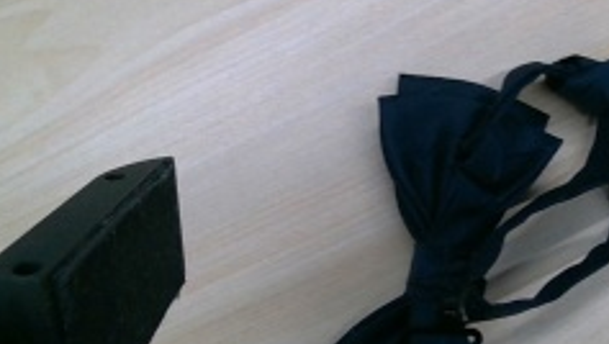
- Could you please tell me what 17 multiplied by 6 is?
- It is 102.
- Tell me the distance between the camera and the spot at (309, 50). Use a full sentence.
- From the lens, the spot at (309, 50) is about 18.8 cm away.
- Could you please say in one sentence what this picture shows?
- A dark navy bow tie with its strap lies on a pale wood-grain surface, with a black gripper finger visible at the lower left.
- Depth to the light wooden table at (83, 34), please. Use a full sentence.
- The range from the camera to the light wooden table at (83, 34) is 20.3 cm.
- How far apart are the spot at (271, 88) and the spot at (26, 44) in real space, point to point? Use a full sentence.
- The distance of the spot at (271, 88) from the spot at (26, 44) is about 8.8 cm.
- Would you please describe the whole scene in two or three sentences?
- The view looks down at a light surface with a soft wood grain. On the right is a dark blue fabric bow tie with a loose, curling strap, partly cut off by the edge of the photo. A black piece that appears to be part of the gripper reaches in from the lower left.
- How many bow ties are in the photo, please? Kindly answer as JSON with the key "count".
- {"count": 1}
